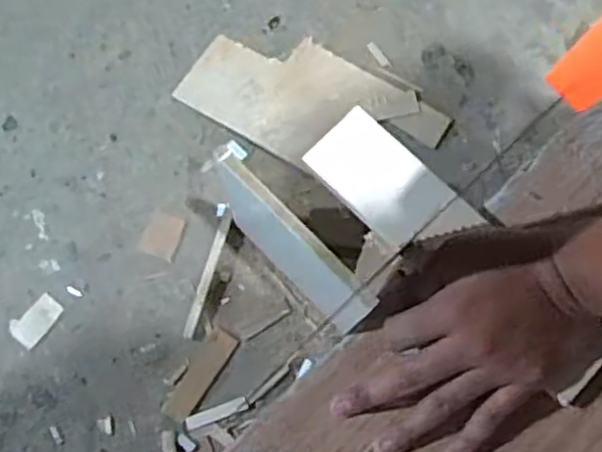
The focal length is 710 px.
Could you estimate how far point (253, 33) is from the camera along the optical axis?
1.344 metres

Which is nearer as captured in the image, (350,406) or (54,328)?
(350,406)

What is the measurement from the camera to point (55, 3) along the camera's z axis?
4.426ft

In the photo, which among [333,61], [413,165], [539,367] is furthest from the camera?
[333,61]

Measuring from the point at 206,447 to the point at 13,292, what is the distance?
1.401 feet

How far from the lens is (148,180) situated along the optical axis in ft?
4.147

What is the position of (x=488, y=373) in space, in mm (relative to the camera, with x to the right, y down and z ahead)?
(112, 88, 425)

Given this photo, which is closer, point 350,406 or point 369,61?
point 350,406

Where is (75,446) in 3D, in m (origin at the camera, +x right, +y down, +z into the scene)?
(-0.367, 0.359, 1.150)

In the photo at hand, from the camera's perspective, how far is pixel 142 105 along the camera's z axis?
1298 mm

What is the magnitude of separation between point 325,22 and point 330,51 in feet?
0.197

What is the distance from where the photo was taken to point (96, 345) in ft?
3.926

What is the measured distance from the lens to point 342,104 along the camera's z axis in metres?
1.313

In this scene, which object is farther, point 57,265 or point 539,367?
point 57,265

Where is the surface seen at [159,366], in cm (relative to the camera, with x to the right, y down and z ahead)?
(-23.7, 23.5, 118.4)

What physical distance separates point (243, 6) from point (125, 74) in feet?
0.856

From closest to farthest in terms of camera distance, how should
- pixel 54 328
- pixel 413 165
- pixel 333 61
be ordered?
pixel 413 165 → pixel 54 328 → pixel 333 61

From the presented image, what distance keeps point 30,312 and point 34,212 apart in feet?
0.577

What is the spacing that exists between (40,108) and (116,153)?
0.567 feet

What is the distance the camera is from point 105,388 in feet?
3.854

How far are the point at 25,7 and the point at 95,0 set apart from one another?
131mm

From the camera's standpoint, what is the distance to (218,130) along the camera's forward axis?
50.61 inches

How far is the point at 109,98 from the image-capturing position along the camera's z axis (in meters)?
1.299
